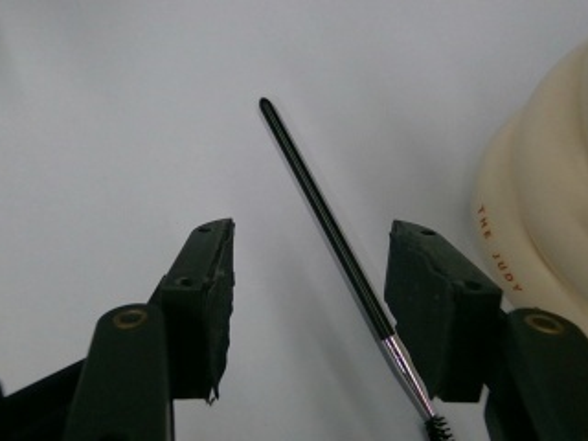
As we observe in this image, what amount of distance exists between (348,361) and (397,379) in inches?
0.72

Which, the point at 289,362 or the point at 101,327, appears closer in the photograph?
the point at 101,327

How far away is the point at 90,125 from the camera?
183 mm

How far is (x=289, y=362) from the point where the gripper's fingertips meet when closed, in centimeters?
5.8

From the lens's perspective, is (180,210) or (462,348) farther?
(180,210)

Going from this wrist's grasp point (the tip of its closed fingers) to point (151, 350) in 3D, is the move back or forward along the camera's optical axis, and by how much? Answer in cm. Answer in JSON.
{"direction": "back", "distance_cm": 5.3}

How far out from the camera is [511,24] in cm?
19.2

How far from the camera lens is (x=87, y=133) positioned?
18.2 centimetres

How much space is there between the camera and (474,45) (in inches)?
7.44

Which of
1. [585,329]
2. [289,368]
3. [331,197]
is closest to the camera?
[585,329]

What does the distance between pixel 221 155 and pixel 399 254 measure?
4.17 inches

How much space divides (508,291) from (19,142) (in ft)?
0.709

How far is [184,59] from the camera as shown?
0.193 metres

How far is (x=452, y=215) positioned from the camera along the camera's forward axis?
16.3 centimetres

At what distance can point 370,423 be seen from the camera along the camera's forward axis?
14.1 cm

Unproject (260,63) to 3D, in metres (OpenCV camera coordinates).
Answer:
(-0.017, -0.075, 0.190)

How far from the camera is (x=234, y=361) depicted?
0.148m

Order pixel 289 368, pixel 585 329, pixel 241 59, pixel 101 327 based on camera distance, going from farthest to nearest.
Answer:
pixel 241 59 → pixel 289 368 → pixel 585 329 → pixel 101 327

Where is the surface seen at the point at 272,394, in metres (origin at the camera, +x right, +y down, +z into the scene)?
(-0.008, 0.063, 0.144)

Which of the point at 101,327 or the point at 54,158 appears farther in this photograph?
the point at 54,158

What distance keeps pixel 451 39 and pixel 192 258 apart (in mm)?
172

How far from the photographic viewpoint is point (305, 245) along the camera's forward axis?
0.161 meters

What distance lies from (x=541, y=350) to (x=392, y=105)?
0.138 m

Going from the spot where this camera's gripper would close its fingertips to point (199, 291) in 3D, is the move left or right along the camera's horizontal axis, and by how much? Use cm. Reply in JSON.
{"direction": "left", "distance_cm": 1.9}

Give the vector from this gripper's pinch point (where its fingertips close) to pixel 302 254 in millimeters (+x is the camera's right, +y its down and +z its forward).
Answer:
(1, 7, 48)

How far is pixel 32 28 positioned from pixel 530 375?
0.847ft

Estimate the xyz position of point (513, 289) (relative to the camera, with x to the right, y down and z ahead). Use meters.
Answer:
(0.071, 0.023, 0.134)
